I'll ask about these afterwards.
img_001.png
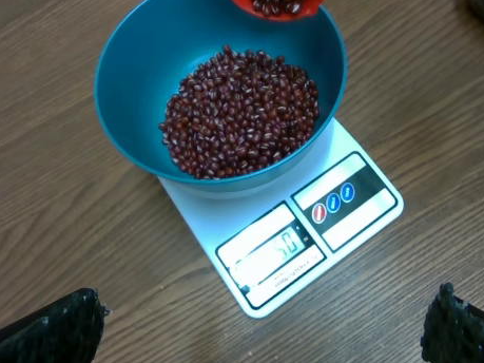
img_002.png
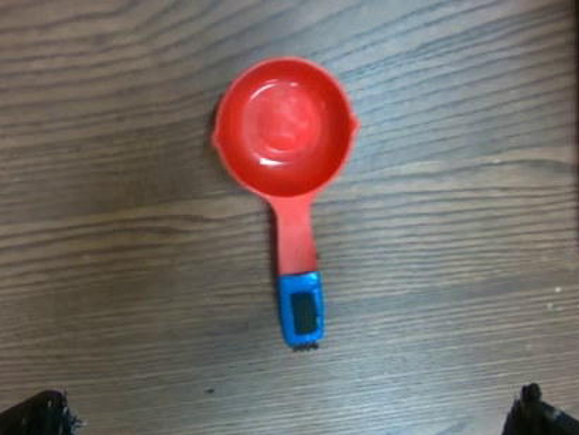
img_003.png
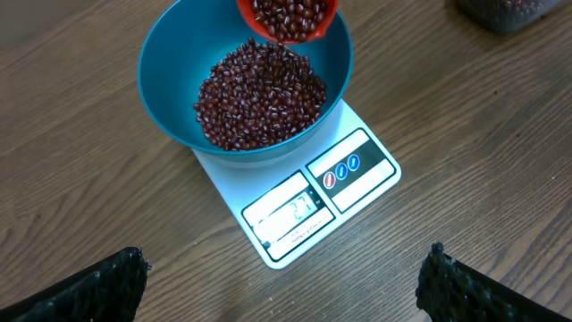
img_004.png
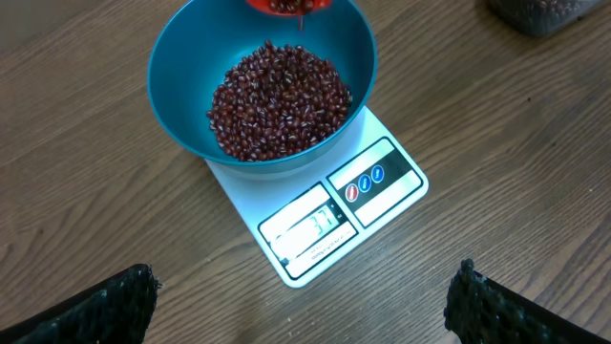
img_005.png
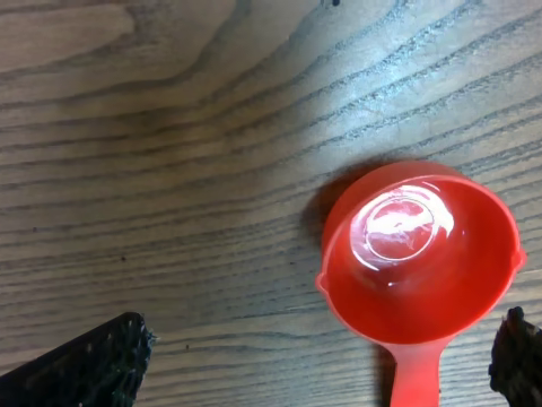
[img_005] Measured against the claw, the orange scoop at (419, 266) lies right.
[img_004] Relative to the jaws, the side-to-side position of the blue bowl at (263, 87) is 38 millimeters left.
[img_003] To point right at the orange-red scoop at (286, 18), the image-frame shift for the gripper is up.
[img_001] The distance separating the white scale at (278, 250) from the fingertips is 169 millimeters.
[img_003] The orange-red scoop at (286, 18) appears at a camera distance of 182 millimeters.
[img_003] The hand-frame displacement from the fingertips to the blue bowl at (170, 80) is 103 millimeters left, 24 millimeters up and 191 millimeters forward.
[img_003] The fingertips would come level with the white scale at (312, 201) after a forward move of 151 millimeters.
